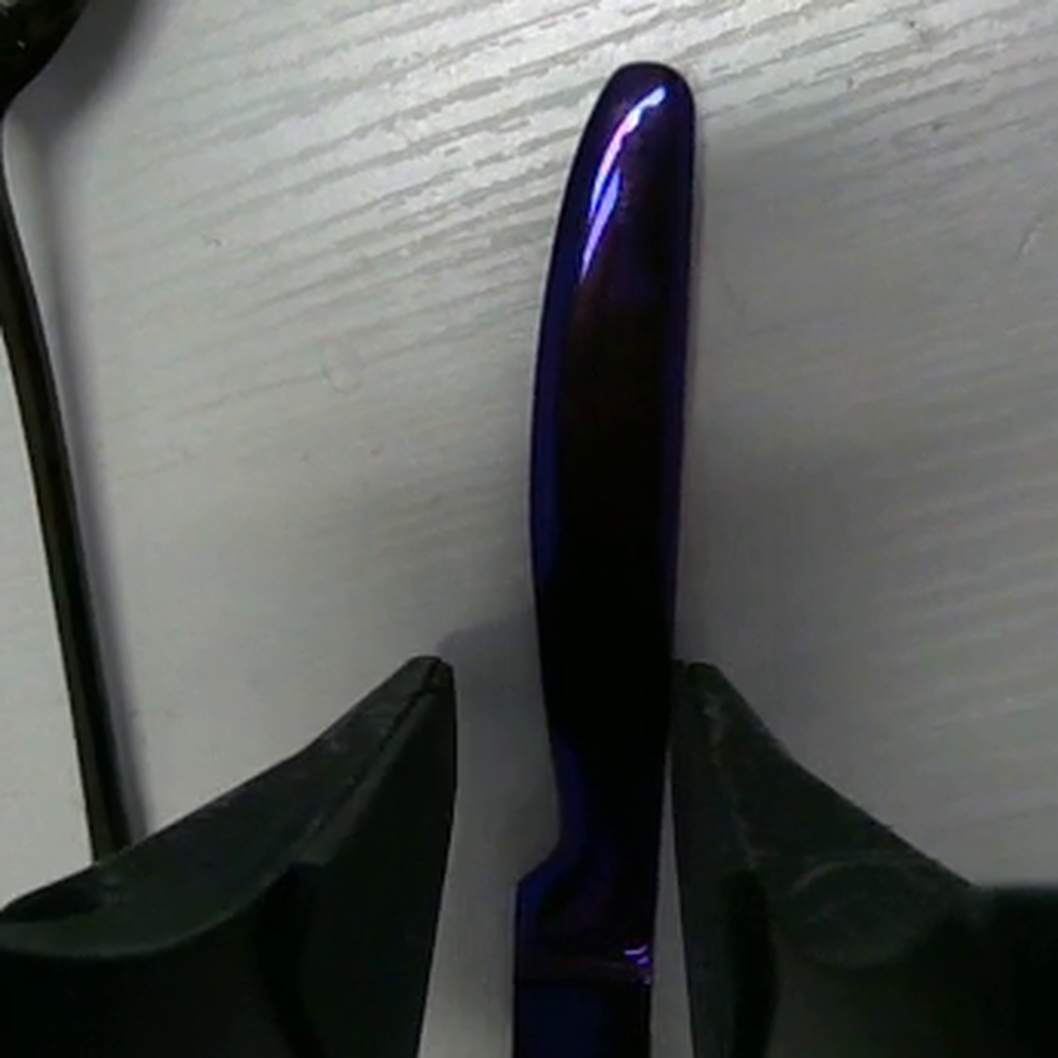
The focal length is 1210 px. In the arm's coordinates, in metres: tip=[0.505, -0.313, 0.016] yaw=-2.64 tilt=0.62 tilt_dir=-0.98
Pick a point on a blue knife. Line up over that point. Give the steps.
Blue knife: pixel (614, 421)
Going straight down, the gripper lands at: (559, 689)
Gap right in the picture ~ 0.007 m
Gap up in the picture ~ 0.035 m
Picture right, in the arm's axes = (cos(yaw), sin(yaw)) = (cos(-2.64), sin(-2.64)) = (-0.877, -0.481)
Picture up, in the arm's axes = (-sin(yaw), cos(yaw)) = (0.481, -0.877)
Move = gap right * picture right + gap up * picture up = 0.007 * (-0.877, -0.481) + 0.035 * (0.481, -0.877) = (0.011, -0.034) m
Target = tip + move = (0.505, -0.313) + (0.011, -0.034) = (0.516, -0.347) m
Distance to move = sqrt(0.011**2 + (-0.034)**2) = 0.036 m
Lined up already (within 0.02 m)? 0.036 >= 0.02, so no
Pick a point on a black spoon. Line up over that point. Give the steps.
Black spoon: pixel (38, 421)
Going straight down, the gripper lands at: (559, 689)
Gap right in the picture ~ -0.062 m
Gap up in the picture ~ 0.034 m
Picture right, in the arm's axes = (cos(yaw), sin(yaw)) = (cos(-2.64), sin(-2.64)) = (-0.877, -0.481)
Picture up, in the arm's axes = (-sin(yaw), cos(yaw)) = (0.481, -0.877)
Move = gap right * picture right + gap up * picture up = -0.062 * (-0.877, -0.481) + 0.034 * (0.481, -0.877) = (0.071, 0.000) m
Target = tip + move = (0.505, -0.313) + (0.071, 0.000) = (0.576, -0.313) m
Distance to move = sqrt(0.071**2 + 0.000**2) = 0.071 m
Lined up already (within 0.02 m)? 0.071 >= 0.02, so no
